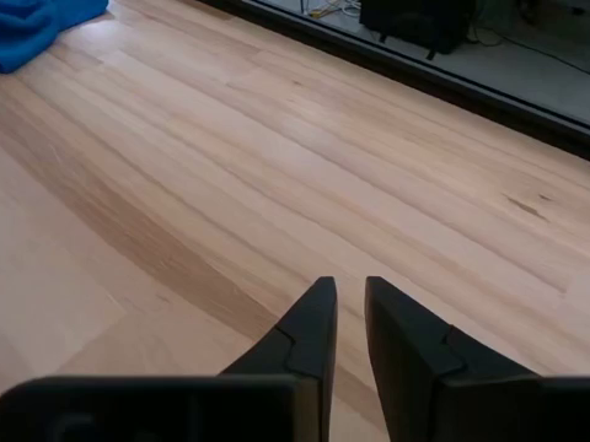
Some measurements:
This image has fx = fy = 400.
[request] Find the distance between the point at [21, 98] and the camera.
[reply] about 334mm
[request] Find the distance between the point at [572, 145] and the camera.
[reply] about 301mm
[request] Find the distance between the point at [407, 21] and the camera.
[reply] about 2252mm
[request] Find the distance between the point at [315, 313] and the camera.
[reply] about 80mm
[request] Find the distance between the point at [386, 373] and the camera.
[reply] about 88mm
